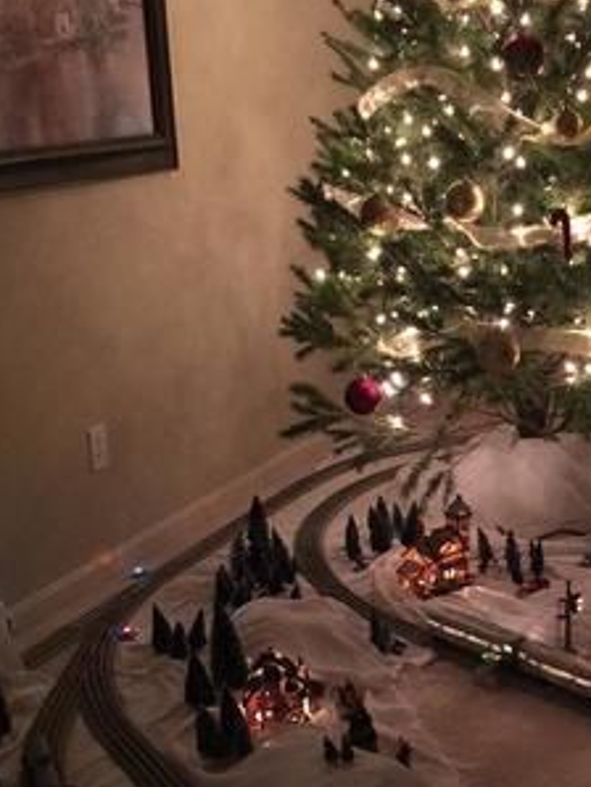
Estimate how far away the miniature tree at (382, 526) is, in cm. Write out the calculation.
Opposite edges: (376, 498), (384, 554)
True span ≈ 16.4 cm
Span in pixels = √((384 - 376)² + (554 - 498)²) = 57 px
Focal length ≈ 1300 px
Depth = focal length · true span / span in pixels = 1300 · 16.4 / 57 = 374.0 cm
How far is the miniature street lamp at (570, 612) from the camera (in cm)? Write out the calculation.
Opposite edges: (571, 580), (565, 652)
True span ≈ 17.7 cm
Span in pixels = √((571 - 565)² + (652 - 580)²) = 72 px
Depth = focal length · true span / span in pixels = 1300 · 17.7 / 72 = 319.6 cm
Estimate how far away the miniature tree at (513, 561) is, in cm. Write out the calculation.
Opposite edges: (510, 530), (515, 585)
True span ≈ 15.1 cm
Span in pixels = √((515 - 510)² + (585 - 530)²) = 55 px
Depth = focal length · true span / span in pixels = 1300 · 15.1 / 55 = 356.9 cm
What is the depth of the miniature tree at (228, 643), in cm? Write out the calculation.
Opposite edges: (218, 604), (232, 690)
True span ≈ 20.2 cm
Span in pixels = √((232 - 218)² + (690 - 604)²) = 87 px
Depth = focal length · true span / span in pixels = 1300 · 20.2 / 87 = 301.8 cm
